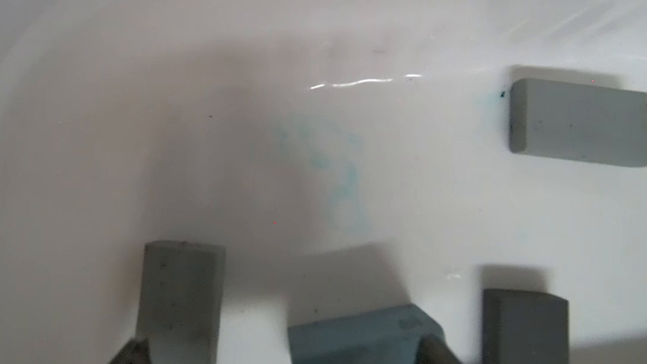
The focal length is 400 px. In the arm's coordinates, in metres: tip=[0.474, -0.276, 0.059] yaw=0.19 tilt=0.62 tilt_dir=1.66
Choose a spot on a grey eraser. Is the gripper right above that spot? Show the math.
Grey eraser: pixel (181, 322)
Spot straight below the gripper: (270, 309)
Gap right in the picture ~ -0.026 m
Gap up in the picture ~ 0.000 m
Picture right, in the arm's axes = (cos(yaw), sin(yaw)) = (cos(0.19), sin(0.19)) = (0.982, 0.189)
Picture up, in the arm's axes = (-sin(yaw), cos(yaw)) = (-0.189, 0.982)
Move = gap right * picture right + gap up * picture up = -0.026 * (0.982, 0.189) + 0.000 * (-0.189, 0.982) = (-0.026, -0.005) m
Goal = tip + move = (0.474, -0.276) + (-0.026, -0.005) = (0.448, -0.281) m
Distance to move = sqrt((-0.026)**2 + (-0.005)**2) = 0.026 m
Lined up (within 0.02 m)? 0.026 >= 0.02, so no
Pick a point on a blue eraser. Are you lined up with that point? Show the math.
Blue eraser: pixel (358, 352)
Spot straight below the gripper: (270, 309)
Gap right in the picture ~ 0.025 m
Gap up in the picture ~ -0.008 m
Picture right, in the arm's axes = (cos(yaw), sin(yaw)) = (cos(0.19), sin(0.19)) = (0.982, 0.189)
Picture up, in the arm's axes = (-sin(yaw), cos(yaw)) = (-0.189, 0.982)
Move = gap right * picture right + gap up * picture up = 0.025 * (0.982, 0.189) + (-0.008) * (-0.189, 0.982) = (0.026, -0.003) m
Goal = tip + move = (0.474, -0.276) + (0.026, -0.003) = (0.500, -0.279) m
Distance to move = sqrt(0.026**2 + (-0.003)**2) = 0.026 m
Lined up (within 0.02 m)? 0.026 >= 0.02, so no
